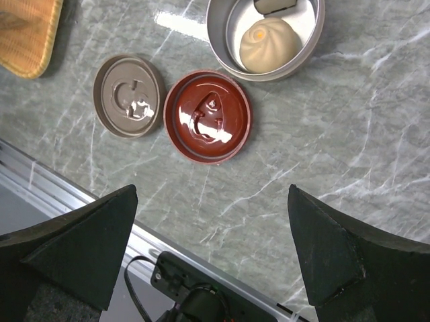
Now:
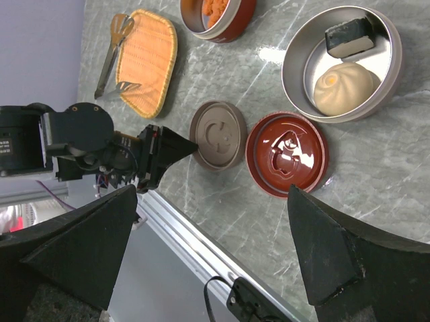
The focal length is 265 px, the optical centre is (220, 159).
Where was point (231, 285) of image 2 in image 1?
[154, 262]
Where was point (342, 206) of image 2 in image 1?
[266, 166]
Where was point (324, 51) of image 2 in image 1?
[248, 5]
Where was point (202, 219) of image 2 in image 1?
hidden
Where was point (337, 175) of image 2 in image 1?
[261, 136]
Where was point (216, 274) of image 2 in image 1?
[137, 253]
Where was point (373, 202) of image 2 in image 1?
[293, 159]
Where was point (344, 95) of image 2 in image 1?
[272, 51]
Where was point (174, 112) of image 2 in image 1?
[66, 71]
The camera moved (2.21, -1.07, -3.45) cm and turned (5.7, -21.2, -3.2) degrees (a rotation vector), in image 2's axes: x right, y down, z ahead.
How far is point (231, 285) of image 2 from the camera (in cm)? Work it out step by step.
In image 1: (154, 262)
Lens distortion: small
With the camera's turn undone = (154, 262) rotated by (-5.7, 21.2, 3.2) degrees = (246, 289)
Disparity in x = 246 - 231 = 15 px
Pixels from centre = 246 - 220 = 26 px
Depth = (focal length * move right - pixels from centre * move ahead) / disparity = (265 * 2.21 - 26 * (-3.45)) / 15 = (585.65 - (-89.7)) / 15 = 675.35 / 15 = 45.0 cm
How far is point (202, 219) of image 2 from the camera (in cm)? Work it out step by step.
In image 1: hidden, so can't triangulate
Depth by eye: about 49.2 cm
